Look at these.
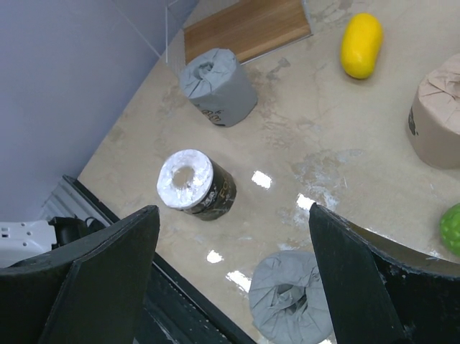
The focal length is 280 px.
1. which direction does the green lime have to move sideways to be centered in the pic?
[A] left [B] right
[A]
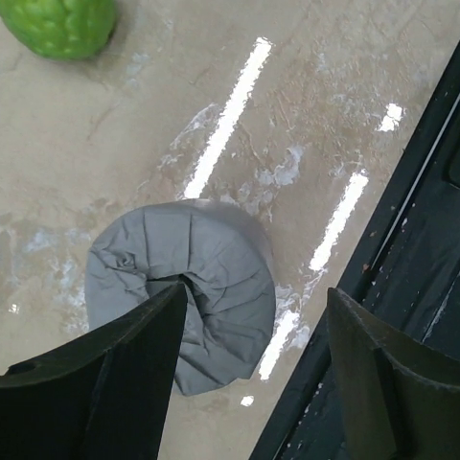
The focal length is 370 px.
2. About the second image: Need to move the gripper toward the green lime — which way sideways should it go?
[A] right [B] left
[B]
